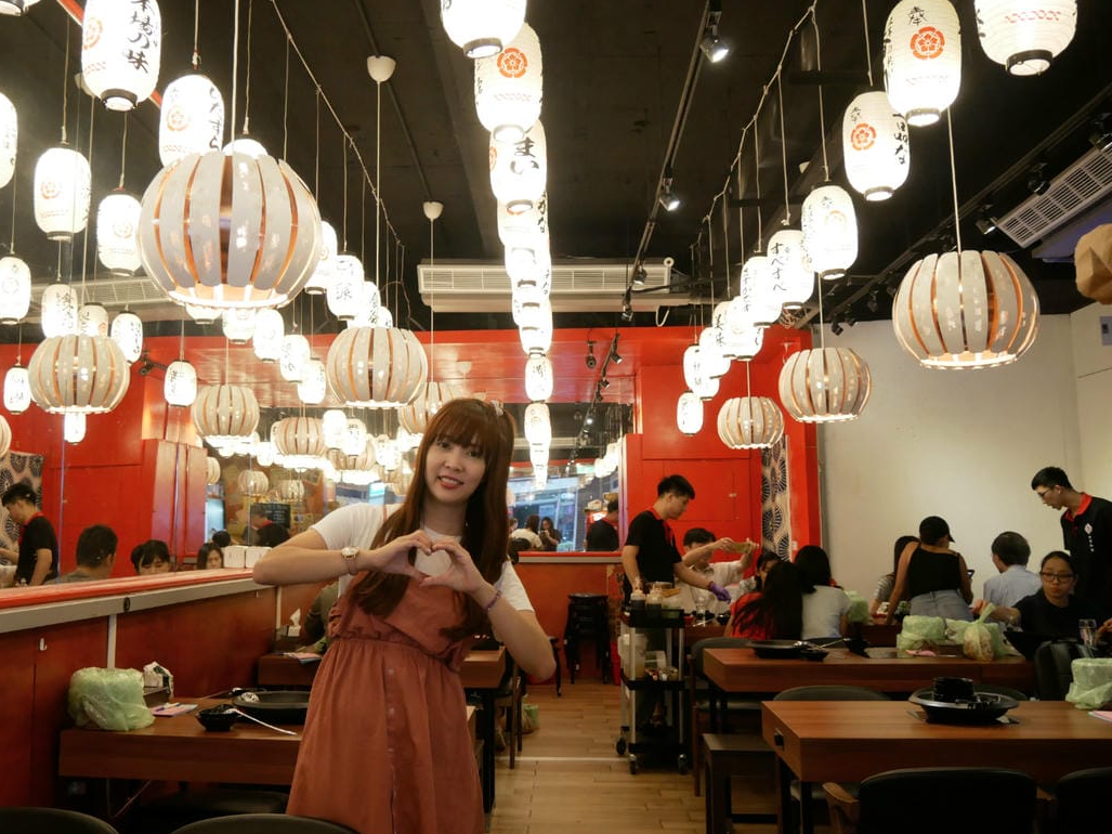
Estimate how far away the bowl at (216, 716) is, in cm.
320.4
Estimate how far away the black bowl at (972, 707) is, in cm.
327.0
